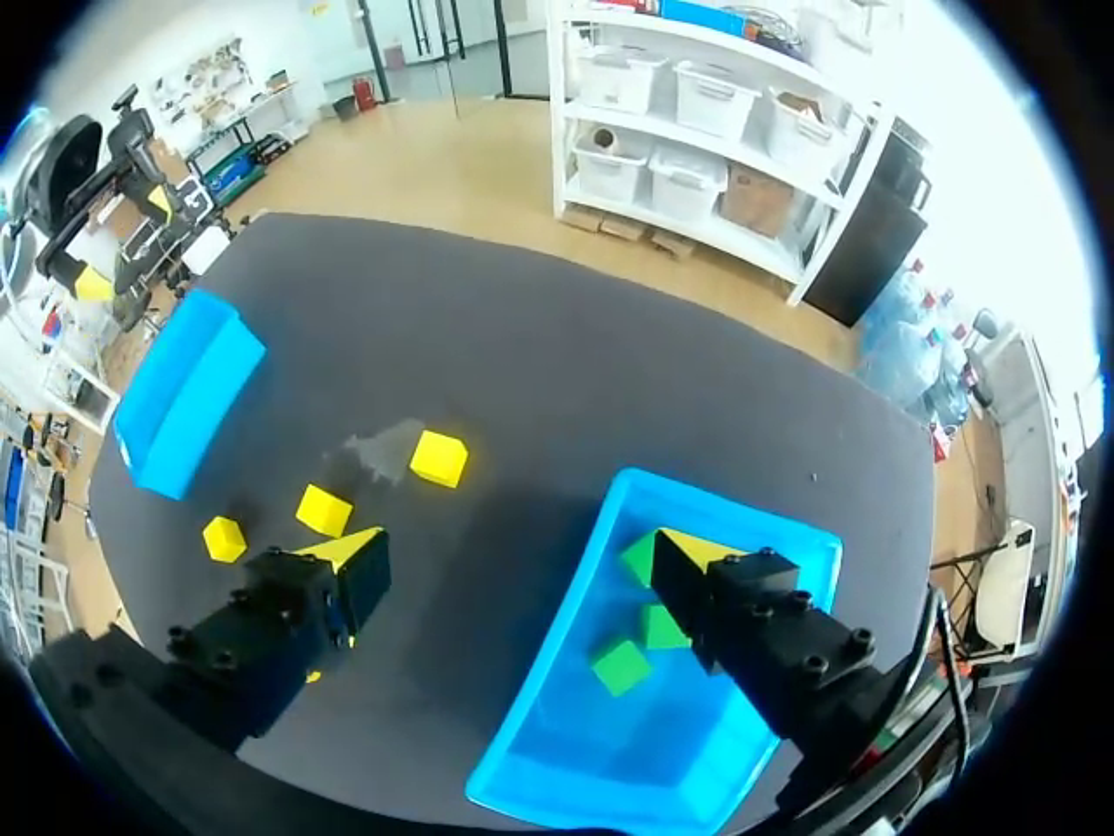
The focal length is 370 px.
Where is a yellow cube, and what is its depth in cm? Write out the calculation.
Location: (439, 460)
Endpoints: (432, 480), (447, 435)
Size in pixels = √((447 − 432)² + (480 − 435)²) = 47 px
Actual size ≈ 3.4 cm
Depth = focal length × actual size ÷ size in pixels = 370 × 3.4 ÷ 47 = 26.8 cm
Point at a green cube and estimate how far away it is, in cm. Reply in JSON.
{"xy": [620, 666], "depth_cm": 17.9}
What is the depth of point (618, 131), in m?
1.04
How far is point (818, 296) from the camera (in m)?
1.15
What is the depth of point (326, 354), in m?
0.34
